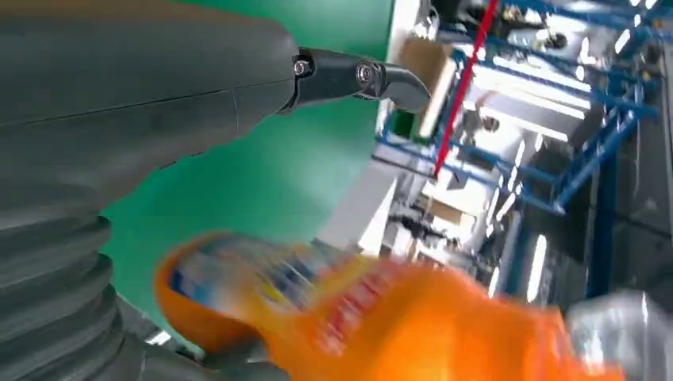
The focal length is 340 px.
<question>Which one is farther, camera-wise: the surface at (422, 55) or the surface at (139, 271)?</question>
<answer>surface at (422, 55)</answer>
<question>How far does the surface at (430, 51) lie from the point of view of this shot? In meters, please.</question>
<answer>0.992</answer>
<question>Based on this photo, what's the distance between the surface at (430, 51) and the surface at (422, 55)? In meters, please.</question>
<answer>0.025</answer>
